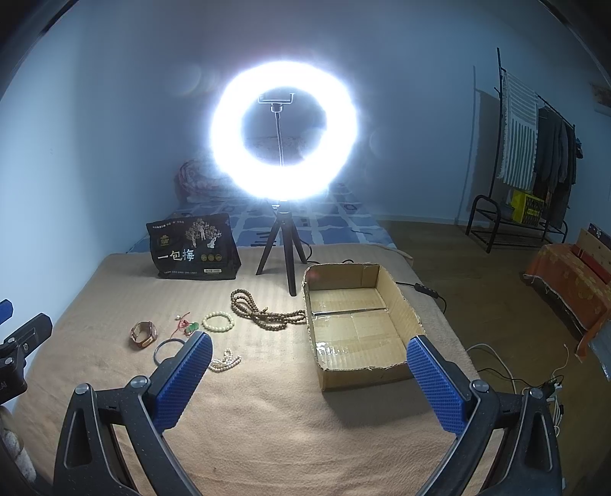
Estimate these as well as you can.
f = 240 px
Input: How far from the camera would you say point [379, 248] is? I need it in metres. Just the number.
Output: 0.715
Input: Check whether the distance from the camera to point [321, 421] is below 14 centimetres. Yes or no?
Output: no
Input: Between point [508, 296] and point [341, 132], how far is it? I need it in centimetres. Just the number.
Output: 131.5
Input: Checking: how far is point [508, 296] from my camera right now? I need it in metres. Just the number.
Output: 0.972
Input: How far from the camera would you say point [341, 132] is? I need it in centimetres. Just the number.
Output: 37.6
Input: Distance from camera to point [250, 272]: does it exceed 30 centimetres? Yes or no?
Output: yes
